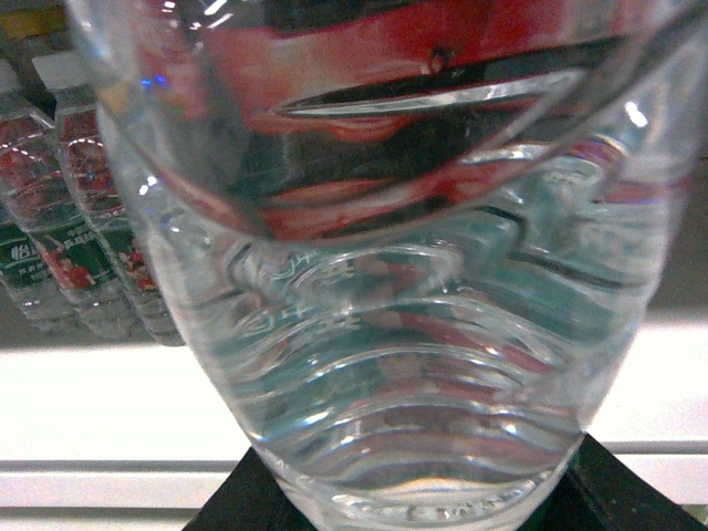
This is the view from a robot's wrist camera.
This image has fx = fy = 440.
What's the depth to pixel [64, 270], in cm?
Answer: roughly 32.2 cm
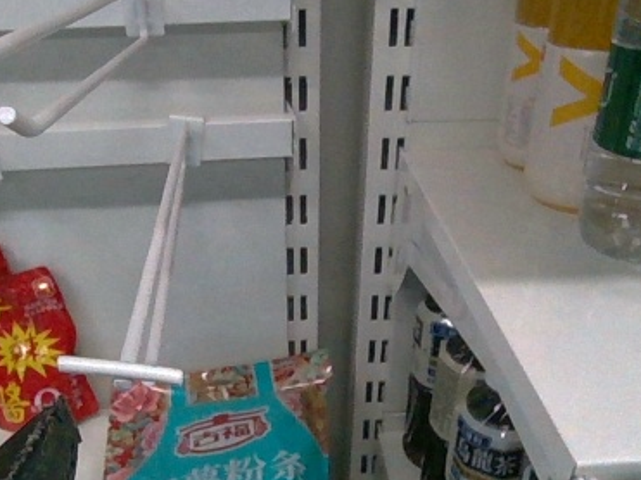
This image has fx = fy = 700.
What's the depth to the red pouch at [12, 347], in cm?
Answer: roughly 57.3 cm
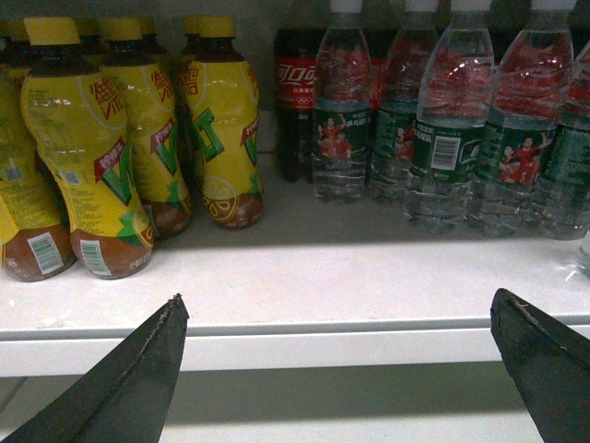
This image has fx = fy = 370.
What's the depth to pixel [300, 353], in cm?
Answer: roughly 28.8 cm
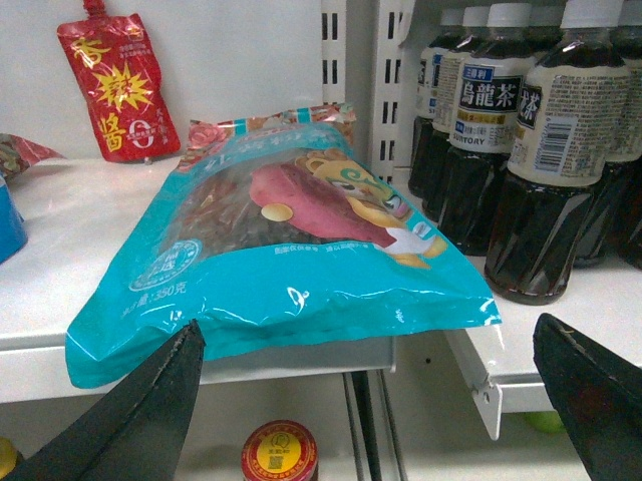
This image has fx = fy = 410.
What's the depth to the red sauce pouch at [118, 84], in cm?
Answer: roughly 45.0 cm
